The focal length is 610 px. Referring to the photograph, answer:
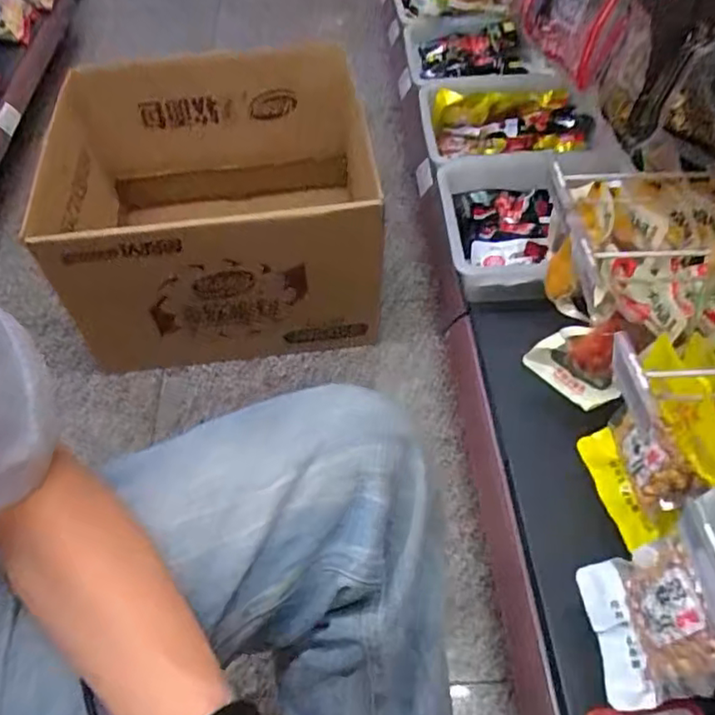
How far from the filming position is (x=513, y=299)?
94.0 cm

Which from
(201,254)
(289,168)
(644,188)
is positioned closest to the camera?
(644,188)

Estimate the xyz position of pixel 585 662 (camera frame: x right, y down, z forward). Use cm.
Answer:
(23.9, 32.1, 65.6)

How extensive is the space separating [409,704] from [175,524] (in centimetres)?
25.7

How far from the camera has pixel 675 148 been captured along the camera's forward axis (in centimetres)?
60.4

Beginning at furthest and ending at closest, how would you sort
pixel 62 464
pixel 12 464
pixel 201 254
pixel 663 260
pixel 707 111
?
1. pixel 201 254
2. pixel 663 260
3. pixel 707 111
4. pixel 62 464
5. pixel 12 464

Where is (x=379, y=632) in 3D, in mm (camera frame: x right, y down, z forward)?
(15, 187, 421)

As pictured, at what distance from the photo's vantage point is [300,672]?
468mm

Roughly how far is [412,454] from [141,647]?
0.20 metres

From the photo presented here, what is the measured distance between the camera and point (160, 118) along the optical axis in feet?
3.89

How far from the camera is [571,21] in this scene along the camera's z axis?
64.5cm

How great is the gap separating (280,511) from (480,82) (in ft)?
3.90

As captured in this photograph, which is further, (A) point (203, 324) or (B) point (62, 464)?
(A) point (203, 324)

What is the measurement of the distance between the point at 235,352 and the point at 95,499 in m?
0.70

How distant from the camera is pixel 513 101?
1.17 m

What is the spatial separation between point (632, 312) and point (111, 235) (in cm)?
65.4

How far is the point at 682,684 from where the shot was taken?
19.41 inches

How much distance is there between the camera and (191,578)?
39.3 centimetres

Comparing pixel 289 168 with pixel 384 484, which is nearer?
pixel 384 484

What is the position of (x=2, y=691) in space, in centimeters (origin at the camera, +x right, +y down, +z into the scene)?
(-21.3, 20.0, 36.7)

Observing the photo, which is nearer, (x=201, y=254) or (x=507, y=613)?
(x=507, y=613)

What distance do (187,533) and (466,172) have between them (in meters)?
0.82

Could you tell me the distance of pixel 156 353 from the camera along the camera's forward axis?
3.522 feet
